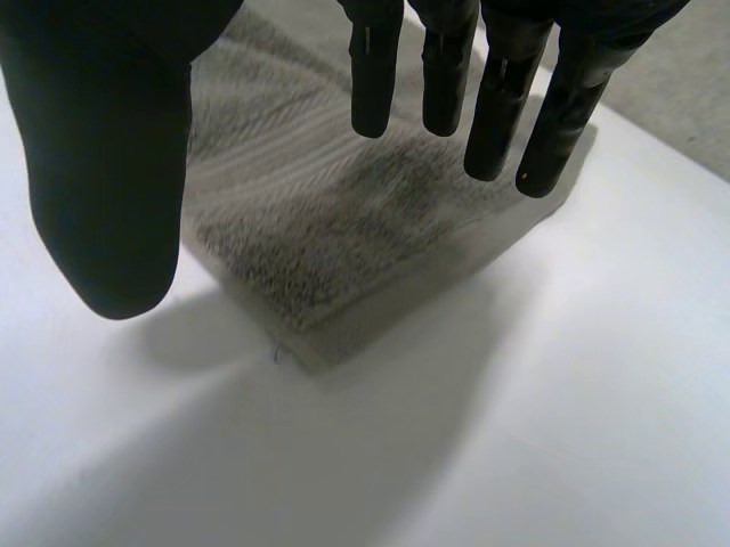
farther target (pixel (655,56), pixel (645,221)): pixel (655,56)
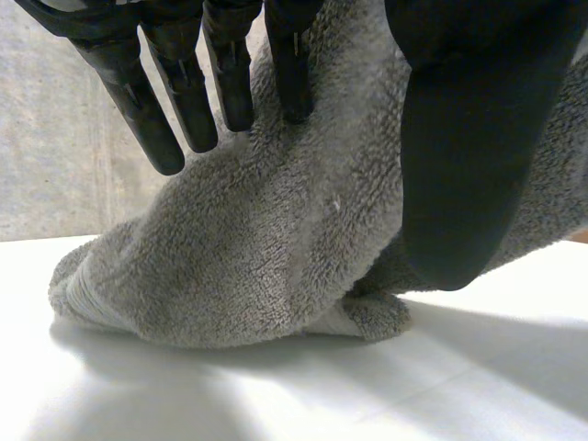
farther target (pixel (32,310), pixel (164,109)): pixel (164,109)
